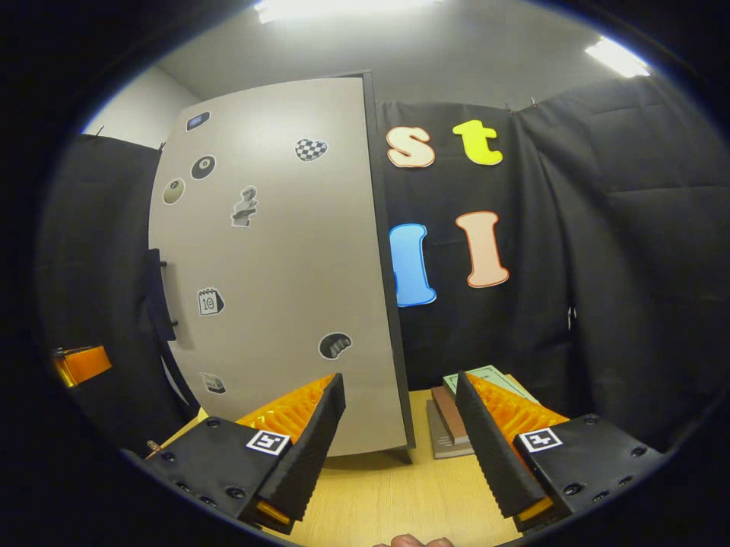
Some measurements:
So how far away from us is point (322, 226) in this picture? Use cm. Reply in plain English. The camera is 30.2 centimeters from point (322, 226).
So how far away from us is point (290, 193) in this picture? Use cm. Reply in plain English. The camera is 29.6 centimeters from point (290, 193).
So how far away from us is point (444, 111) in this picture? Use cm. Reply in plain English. The camera is 81.1 centimeters from point (444, 111).
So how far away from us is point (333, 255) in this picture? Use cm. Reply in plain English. The camera is 30.4 centimeters from point (333, 255).
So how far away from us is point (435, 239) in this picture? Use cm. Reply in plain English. The camera is 79.6 centimeters from point (435, 239).
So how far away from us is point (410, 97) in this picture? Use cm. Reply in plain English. The camera is 82.5 centimeters from point (410, 97).
